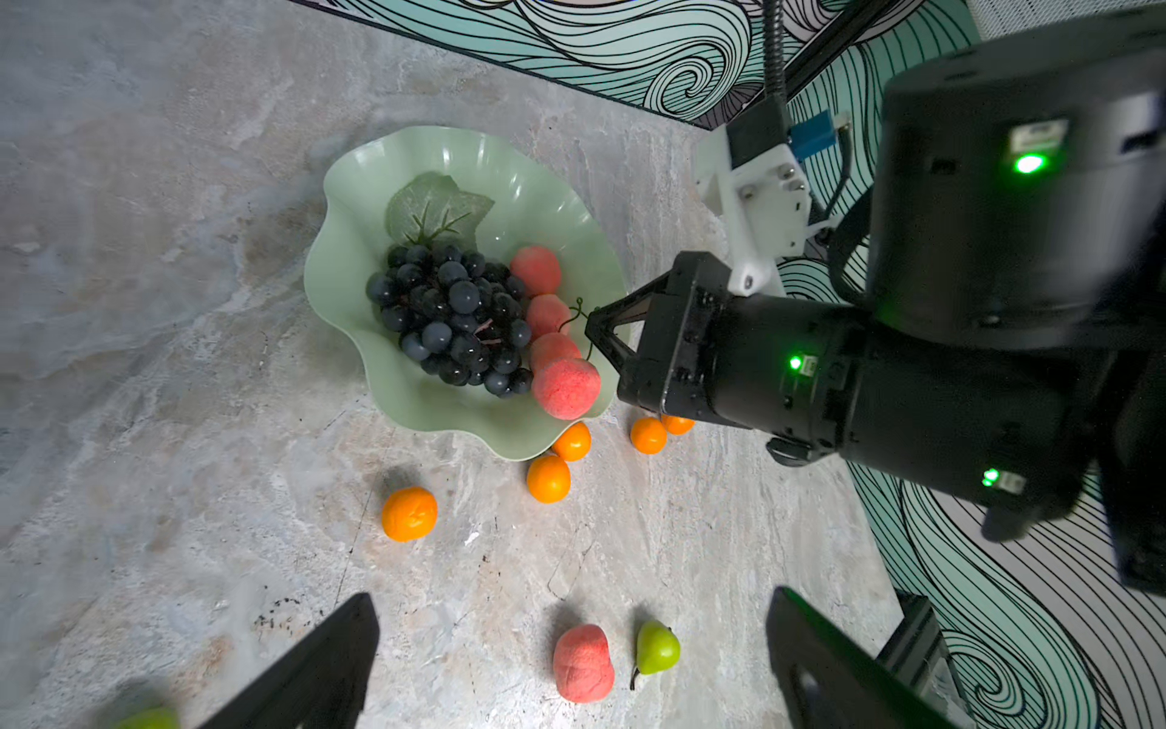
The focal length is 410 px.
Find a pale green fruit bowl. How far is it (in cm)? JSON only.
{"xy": [540, 214], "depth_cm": 34.5}
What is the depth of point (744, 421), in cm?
18.0
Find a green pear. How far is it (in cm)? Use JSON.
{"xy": [658, 646], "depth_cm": 30.9}
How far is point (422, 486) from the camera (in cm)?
27.8
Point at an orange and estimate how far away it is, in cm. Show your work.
Position in the image: (410, 507)
Opposite edges: (382, 514), (437, 514)
Apparent size = 437 - 382 = 55 px
Physical size: about 3.1 cm
Depth = focal length * physical size / apparent size = 410 * 3.1 / 55 = 23.1 cm
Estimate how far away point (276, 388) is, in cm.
25.0
